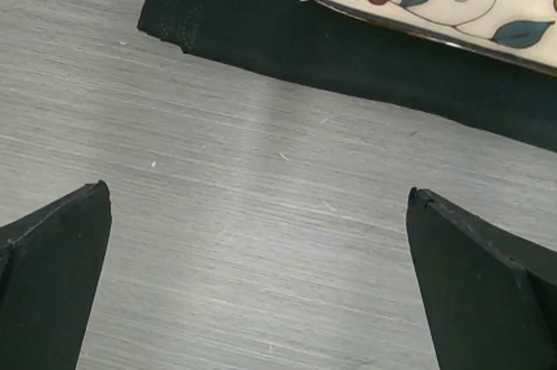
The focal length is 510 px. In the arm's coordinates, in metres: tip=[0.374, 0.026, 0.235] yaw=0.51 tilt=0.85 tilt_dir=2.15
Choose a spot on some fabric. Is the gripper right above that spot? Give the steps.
Fabric: at (221, 0)
Going straight down, the gripper lands at: (284, 154)
Error right in the image: about -0.044 m
Error up in the image: about 0.106 m
Image right, in the arm's axes = (cos(yaw), sin(yaw)) = (cos(0.51), sin(0.51)) = (0.873, 0.488)
Image up, in the arm's axes = (-sin(yaw), cos(yaw)) = (-0.488, 0.873)
Move = error right * image right + error up * image up = -0.044 * (0.873, 0.488) + 0.106 * (-0.488, 0.873) = (-0.090, 0.071) m
Goal = tip + move = (0.374, 0.026) + (-0.090, 0.071) = (0.284, 0.097) m
Length of the move = sqrt((-0.090)^2 + 0.071^2) = 0.115 m
Lined up (within 0.02 m)? 0.115 >= 0.02, so no
